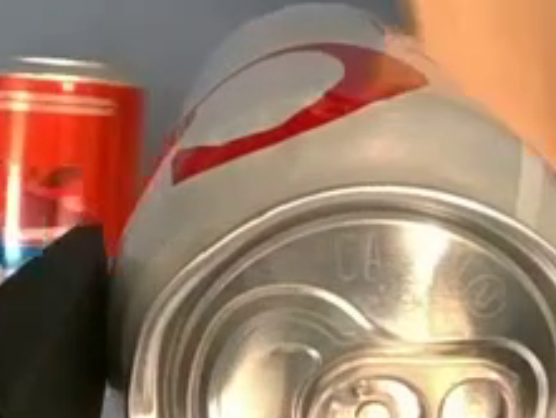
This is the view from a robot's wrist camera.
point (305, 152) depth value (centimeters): 8.8
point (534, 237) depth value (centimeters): 8.4
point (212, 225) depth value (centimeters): 8.5
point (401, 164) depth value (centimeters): 8.6
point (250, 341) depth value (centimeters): 8.6
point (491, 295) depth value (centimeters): 8.6
